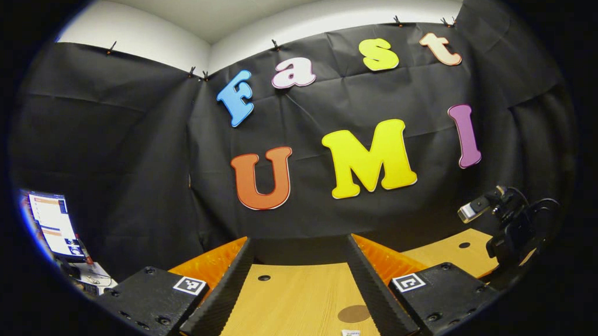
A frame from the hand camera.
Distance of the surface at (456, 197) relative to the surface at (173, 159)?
Somewhere around 1.352 m.
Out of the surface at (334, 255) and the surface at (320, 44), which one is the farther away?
The surface at (320, 44) is further.
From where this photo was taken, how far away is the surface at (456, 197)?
0.576 m, roughly.
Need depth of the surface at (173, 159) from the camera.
It's 0.813 m away.
